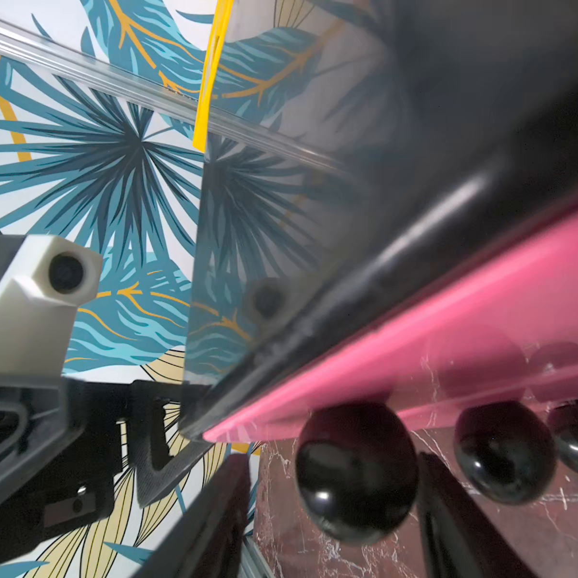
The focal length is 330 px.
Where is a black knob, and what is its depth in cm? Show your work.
Location: (355, 456)
Edges: (297, 480), (416, 467)
Span in the image = √((416 − 297)² + (480 − 467)²) = 120 px
Real span ≈ 2.8 cm
Depth = focal length × real span ÷ span in the image = 330 × 2.8 ÷ 120 = 7.7 cm
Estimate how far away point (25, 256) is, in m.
0.165
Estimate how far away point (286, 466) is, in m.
0.458
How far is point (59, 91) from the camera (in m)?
0.548
